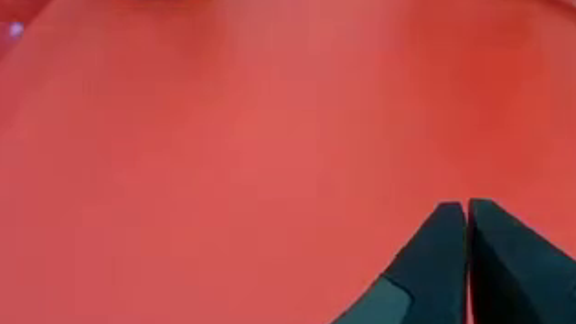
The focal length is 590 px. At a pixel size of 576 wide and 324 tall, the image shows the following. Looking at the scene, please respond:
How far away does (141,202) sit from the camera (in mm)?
258

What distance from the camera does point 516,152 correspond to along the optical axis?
275 mm

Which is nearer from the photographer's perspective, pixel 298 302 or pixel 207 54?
pixel 298 302

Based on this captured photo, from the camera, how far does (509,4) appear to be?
349mm

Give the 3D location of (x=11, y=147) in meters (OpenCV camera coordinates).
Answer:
(-0.113, -0.007, 0.276)

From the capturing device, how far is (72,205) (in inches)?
10.16

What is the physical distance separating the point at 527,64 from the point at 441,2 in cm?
6.9

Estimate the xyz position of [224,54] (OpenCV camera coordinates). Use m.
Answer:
(-0.031, -0.056, 0.315)

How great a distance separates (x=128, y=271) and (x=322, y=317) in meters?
0.074

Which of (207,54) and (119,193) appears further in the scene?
(207,54)

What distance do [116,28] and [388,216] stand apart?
0.176 m

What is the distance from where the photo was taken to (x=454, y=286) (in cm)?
7.0

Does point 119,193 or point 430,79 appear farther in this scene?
point 430,79

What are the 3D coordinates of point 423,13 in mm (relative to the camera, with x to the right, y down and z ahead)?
(80, -88, 341)

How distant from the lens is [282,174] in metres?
0.267

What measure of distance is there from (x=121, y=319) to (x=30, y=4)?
178 mm

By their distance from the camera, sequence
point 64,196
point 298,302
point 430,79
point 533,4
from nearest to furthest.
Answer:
1. point 298,302
2. point 64,196
3. point 430,79
4. point 533,4

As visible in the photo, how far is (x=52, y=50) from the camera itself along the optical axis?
0.314m

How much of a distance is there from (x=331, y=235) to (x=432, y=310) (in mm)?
184

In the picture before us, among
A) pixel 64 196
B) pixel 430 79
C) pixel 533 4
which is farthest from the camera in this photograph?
pixel 533 4

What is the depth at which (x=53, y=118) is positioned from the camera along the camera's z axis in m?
0.287

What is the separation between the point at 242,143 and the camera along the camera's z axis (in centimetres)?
27.8

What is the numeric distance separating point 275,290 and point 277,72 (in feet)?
0.395
